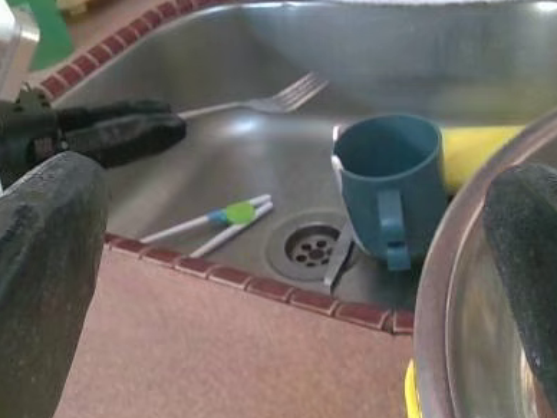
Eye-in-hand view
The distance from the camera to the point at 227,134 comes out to 610 mm.
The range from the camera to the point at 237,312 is 232 mm.
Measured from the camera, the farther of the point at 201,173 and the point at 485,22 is the point at 201,173.
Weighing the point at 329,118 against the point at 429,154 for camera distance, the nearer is the point at 429,154.
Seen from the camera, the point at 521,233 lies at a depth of 90 mm.
